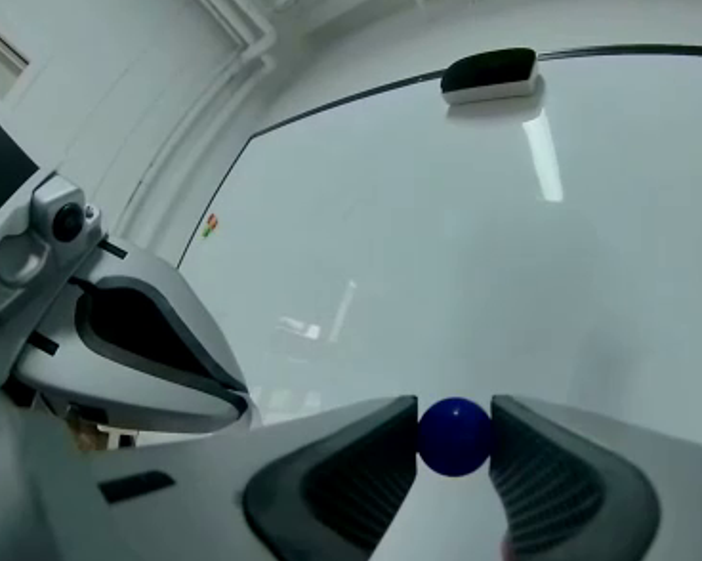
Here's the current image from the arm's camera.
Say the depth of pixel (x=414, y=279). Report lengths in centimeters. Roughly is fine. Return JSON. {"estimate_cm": 24}
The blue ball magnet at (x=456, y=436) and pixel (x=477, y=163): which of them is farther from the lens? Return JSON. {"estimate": "pixel (x=477, y=163)"}
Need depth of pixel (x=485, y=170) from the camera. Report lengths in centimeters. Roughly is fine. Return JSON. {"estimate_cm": 23}
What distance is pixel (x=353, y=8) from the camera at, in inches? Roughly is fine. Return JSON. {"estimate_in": 68}
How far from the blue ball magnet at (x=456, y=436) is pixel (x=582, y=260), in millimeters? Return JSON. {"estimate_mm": 142}
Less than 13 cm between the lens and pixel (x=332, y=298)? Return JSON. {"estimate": false}
